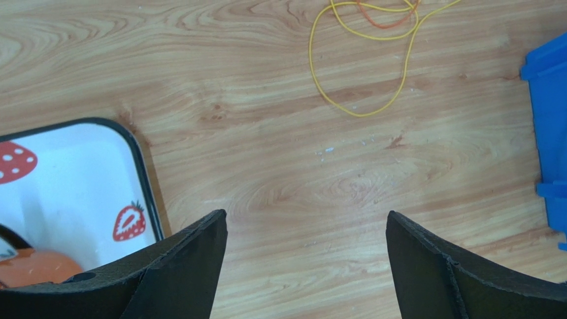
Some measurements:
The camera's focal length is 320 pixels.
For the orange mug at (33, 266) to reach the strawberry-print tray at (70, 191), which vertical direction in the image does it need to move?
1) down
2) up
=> 2)
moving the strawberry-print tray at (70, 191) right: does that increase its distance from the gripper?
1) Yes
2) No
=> 2)
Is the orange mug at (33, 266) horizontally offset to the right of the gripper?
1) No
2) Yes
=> 1)
